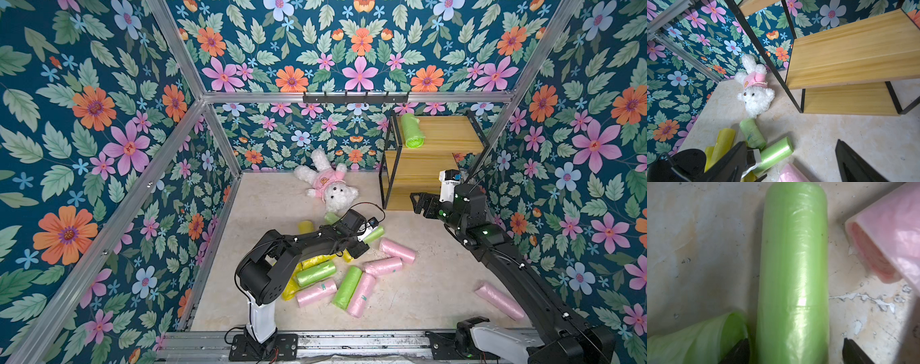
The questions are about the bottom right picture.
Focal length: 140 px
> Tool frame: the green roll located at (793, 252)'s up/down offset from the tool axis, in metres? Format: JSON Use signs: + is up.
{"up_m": 0.058}
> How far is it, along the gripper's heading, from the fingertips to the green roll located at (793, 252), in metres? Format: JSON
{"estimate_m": 0.019}
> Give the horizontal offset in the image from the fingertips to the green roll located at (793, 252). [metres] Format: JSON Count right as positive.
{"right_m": -0.003}
